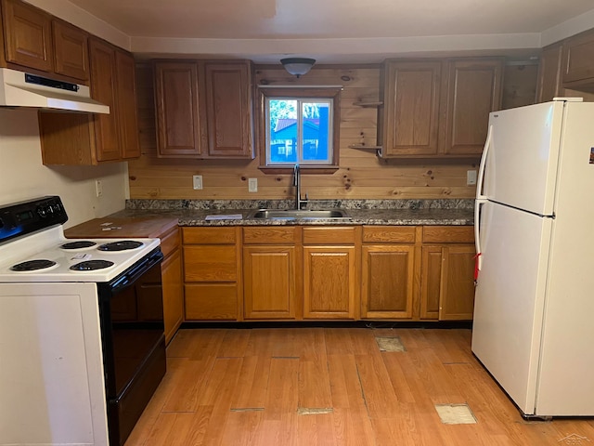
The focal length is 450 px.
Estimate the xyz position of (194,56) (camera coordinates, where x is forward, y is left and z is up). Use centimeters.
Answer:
(338, 76, 124)

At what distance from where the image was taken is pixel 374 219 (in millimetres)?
3336

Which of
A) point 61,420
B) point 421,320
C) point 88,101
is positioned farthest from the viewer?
point 421,320

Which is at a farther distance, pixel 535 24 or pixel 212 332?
pixel 212 332

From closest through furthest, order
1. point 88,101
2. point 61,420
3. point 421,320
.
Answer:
point 61,420 → point 88,101 → point 421,320

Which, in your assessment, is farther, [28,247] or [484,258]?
[484,258]

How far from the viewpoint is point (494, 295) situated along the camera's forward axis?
270 cm

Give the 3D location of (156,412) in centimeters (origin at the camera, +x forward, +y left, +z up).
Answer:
(245, 76, -102)

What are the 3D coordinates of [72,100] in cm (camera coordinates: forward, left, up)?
(228, 112, 61)

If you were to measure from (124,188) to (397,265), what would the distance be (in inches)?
92.0

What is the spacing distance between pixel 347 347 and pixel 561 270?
1503mm

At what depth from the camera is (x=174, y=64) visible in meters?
3.43

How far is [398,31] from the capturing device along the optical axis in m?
3.06

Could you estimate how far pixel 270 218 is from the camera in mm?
3508

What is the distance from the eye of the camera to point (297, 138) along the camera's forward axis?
12.7 feet

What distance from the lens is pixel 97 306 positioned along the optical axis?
1.95m

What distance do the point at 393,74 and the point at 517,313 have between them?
1950 mm

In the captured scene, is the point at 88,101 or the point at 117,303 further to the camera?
the point at 88,101

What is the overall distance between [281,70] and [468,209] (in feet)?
6.33

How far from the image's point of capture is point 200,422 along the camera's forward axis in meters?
2.36

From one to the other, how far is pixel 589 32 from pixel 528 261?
146 centimetres

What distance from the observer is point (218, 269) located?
133 inches

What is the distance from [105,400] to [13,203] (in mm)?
1144
